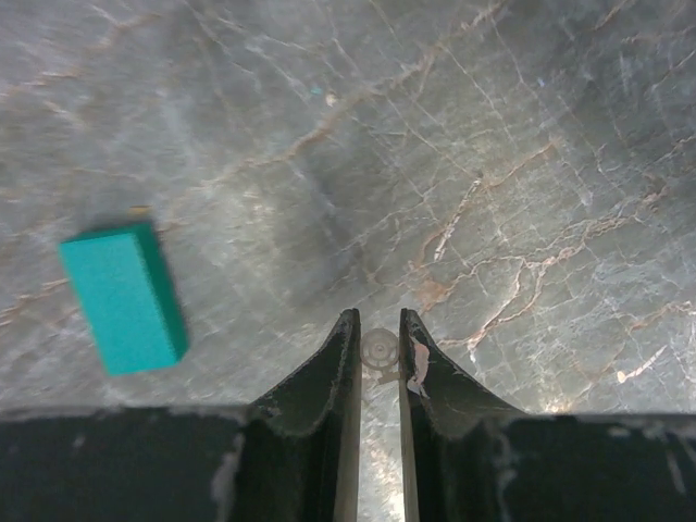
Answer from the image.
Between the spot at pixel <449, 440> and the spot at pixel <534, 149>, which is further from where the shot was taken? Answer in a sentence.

For the spot at pixel <534, 149> versus the spot at pixel <449, 440>, the deeper object is the spot at pixel <534, 149>.

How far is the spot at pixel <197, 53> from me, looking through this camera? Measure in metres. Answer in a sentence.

Along the camera's viewing axis, the spot at pixel <197, 53> is 0.148 metres out.

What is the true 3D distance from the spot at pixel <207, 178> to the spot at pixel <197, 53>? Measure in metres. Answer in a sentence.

A straight line from the spot at pixel <207, 178> to the spot at pixel <197, 53> would be 0.039 metres long.

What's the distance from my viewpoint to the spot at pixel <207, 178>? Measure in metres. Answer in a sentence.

Looking through the camera, the spot at pixel <207, 178> is about 0.161 metres away.

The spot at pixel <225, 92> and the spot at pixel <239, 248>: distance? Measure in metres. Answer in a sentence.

The spot at pixel <239, 248> lies at a distance from the spot at pixel <225, 92> of about 0.052 metres.

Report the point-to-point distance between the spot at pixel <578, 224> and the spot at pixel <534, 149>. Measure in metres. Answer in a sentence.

Taking depth into account, the spot at pixel <578, 224> and the spot at pixel <534, 149> are 0.033 metres apart.

